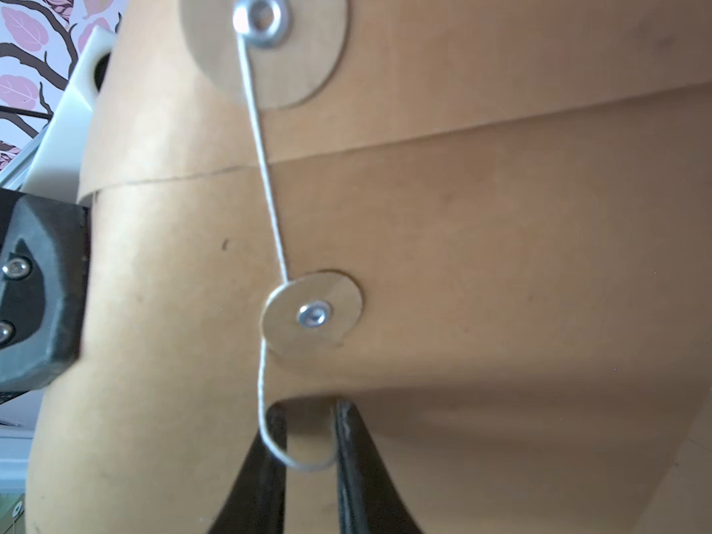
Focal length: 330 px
(1) Before grasping the round fastener at [0, 331], does the gripper need to go left? Answer yes or no.
Solution: Yes
(2) In gripper-forward terms, how far away is the round fastener at [0, 331] from the tips (cm)?
Solution: 2.4
